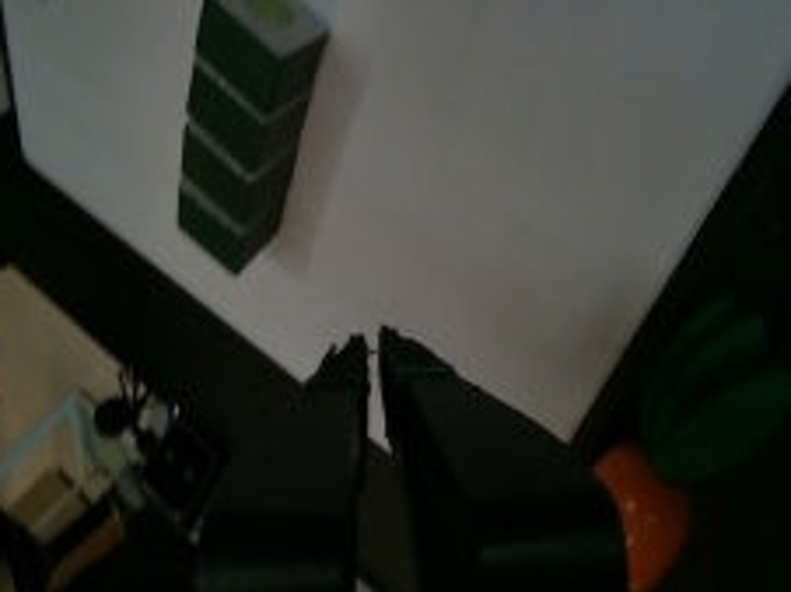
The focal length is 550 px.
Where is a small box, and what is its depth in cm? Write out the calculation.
Location: (246, 197)
Endpoints: (183, 166), (286, 187)
Span in the image = √((286 − 183)² + (187 − 166)²) = 105 px
True span ≈ 4.7 cm
Depth = focal length × true span ÷ span in the image = 550 × 4.7 ÷ 105 = 24.6 cm
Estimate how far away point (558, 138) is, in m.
0.189
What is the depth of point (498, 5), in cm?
18.3
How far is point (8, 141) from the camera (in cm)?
40.9
